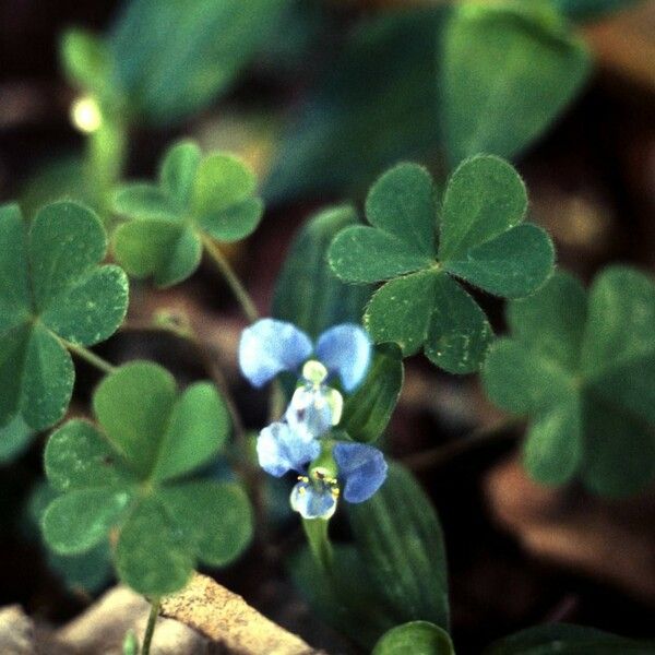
The plant stem at pixel (231, 280) is how far from the camera?
It's 185 mm away.
Give me the depth of the blue petal at pixel (272, 349).
Roughly 162 mm from the viewpoint.
Next: depth of the surface at (570, 559) minus depth of the surface at (282, 354).
Approximately 55 mm.
Report the depth value at the surface at (425, 258).
Its depth is about 167 mm.
